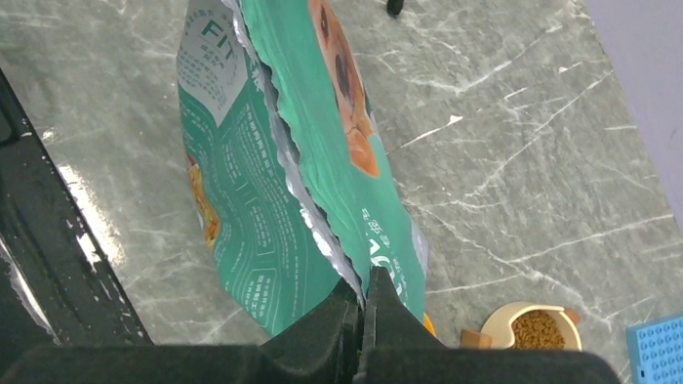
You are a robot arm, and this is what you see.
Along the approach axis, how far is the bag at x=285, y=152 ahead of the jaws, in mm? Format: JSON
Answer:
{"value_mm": 21}
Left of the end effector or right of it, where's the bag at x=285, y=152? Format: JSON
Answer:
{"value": "left"}
